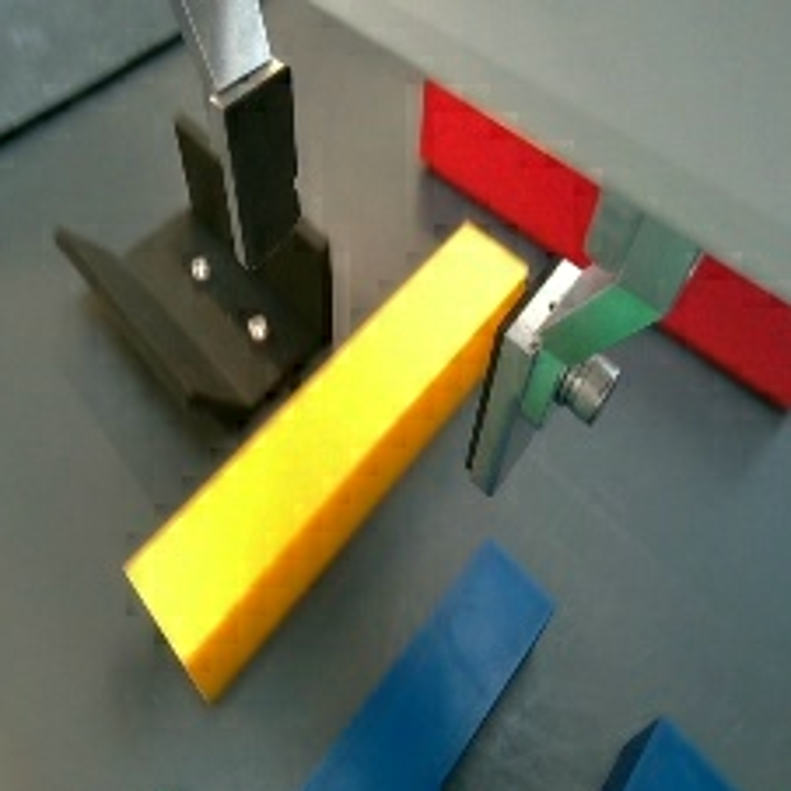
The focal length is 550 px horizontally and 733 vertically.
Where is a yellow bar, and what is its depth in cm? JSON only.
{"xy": [218, 579], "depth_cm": 19.2}
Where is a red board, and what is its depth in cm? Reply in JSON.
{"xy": [729, 320], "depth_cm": 25.7}
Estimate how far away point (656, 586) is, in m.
0.226
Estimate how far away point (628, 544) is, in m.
0.234
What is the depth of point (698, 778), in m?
0.167
